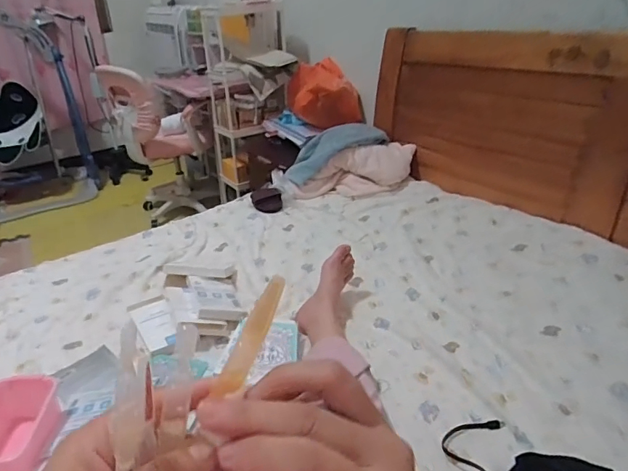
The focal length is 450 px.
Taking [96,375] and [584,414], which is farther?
[96,375]

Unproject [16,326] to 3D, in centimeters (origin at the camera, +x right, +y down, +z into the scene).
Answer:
(-68.3, 21.1, 95.0)

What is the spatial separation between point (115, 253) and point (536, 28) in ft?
4.271

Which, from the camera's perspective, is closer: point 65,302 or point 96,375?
point 96,375

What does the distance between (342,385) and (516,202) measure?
139.7 cm

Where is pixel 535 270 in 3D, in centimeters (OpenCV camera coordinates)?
(50.9, 8.2, 113.9)

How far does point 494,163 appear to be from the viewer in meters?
1.472

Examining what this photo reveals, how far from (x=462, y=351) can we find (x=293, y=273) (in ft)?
1.435

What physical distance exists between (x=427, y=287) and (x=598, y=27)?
2.493ft

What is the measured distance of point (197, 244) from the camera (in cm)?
127.2

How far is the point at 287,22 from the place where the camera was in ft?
6.937

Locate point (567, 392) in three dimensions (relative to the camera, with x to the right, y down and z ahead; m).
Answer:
(0.403, 0.255, 0.795)

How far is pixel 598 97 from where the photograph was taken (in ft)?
3.884

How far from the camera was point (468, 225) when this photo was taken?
1349 millimetres

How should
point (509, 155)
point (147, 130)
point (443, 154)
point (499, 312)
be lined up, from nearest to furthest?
1. point (499, 312)
2. point (509, 155)
3. point (443, 154)
4. point (147, 130)

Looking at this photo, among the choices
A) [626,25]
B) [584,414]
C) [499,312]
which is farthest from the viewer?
[626,25]

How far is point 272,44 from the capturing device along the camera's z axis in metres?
2.266

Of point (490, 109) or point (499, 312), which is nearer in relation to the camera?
point (499, 312)

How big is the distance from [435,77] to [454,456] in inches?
48.45

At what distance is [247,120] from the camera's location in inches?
80.46

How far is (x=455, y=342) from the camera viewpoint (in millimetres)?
913

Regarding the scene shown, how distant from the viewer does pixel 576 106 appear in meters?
1.243

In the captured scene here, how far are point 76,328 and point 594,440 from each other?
972 mm
